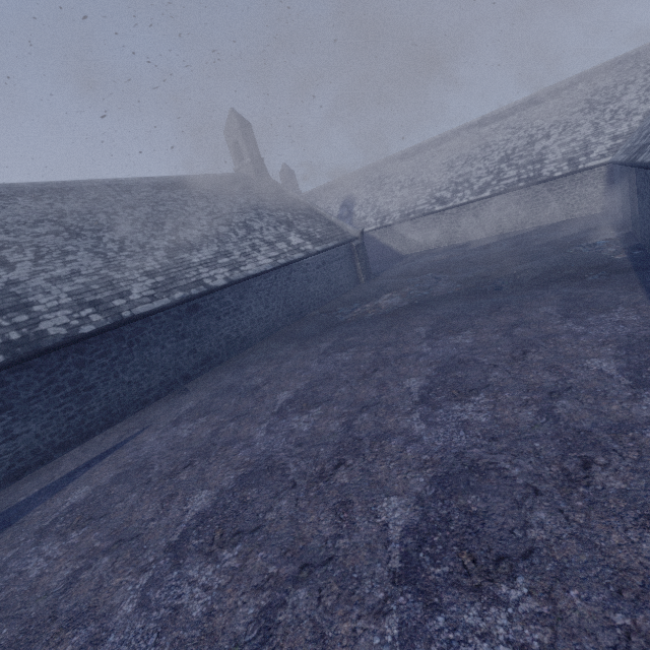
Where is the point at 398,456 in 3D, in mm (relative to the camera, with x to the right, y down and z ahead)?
(1159, 2071, 5117)

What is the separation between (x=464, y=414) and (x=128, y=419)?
9643mm

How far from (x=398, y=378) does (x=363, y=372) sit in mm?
1124

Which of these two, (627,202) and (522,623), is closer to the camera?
(522,623)

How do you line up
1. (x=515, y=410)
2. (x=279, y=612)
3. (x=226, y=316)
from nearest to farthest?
(x=279, y=612)
(x=515, y=410)
(x=226, y=316)

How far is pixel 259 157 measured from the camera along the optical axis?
2247cm

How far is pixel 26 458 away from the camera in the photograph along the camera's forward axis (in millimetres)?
8359

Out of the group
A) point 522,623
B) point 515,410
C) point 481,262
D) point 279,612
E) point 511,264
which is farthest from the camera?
point 481,262

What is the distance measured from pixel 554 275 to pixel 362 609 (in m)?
12.0

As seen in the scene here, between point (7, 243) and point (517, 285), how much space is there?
17544 millimetres

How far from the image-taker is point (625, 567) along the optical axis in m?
2.94

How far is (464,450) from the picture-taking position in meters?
4.84

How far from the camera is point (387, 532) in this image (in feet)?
12.9

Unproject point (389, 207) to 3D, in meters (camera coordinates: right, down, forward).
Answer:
(5.81, -10.57, 29.30)

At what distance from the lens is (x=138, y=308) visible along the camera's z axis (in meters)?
10.7

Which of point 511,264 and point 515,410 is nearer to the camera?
point 515,410

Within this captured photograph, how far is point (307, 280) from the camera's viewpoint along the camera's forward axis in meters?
17.1

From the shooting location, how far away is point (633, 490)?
141 inches

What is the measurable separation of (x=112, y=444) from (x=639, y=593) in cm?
1026

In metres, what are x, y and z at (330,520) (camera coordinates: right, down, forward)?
(0.07, 2.61, 4.34)

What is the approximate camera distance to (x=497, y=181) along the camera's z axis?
23453 millimetres

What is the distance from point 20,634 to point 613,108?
3255 centimetres
